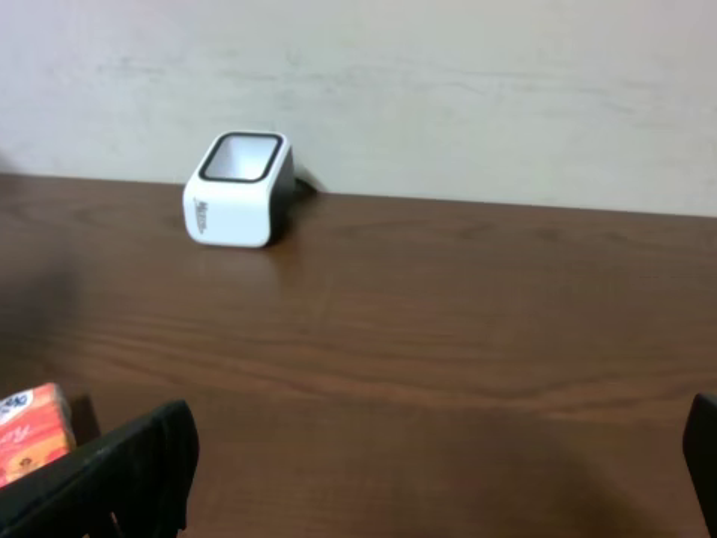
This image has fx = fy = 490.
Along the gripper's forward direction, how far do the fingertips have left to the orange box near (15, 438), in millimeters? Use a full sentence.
Depth-wise, along the approach, the orange box near (15, 438) lies in front of the fingers by 118 mm.
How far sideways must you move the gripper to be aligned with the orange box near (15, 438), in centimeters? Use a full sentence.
To line the gripper up with the orange box near (15, 438), it needs to move 21.9 cm left.
